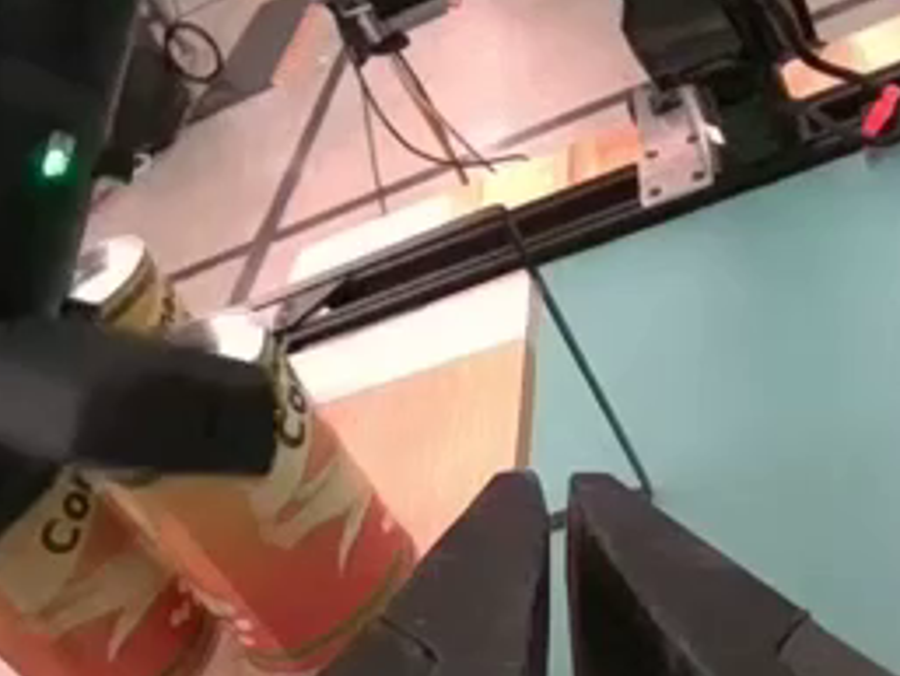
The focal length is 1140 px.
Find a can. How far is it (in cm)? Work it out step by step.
Location: (288, 544)
Opposite edges: (166, 553), (338, 438)
Apparent span = √((338 - 166)² + (553 - 438)²) = 207 px
True span ≈ 6.1 cm
Depth = focal length × true span / apparent span = 1140 × 6.1 / 207 = 33.6 cm
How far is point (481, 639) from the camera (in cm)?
7.1
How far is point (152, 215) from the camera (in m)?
3.964
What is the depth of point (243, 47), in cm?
502.2
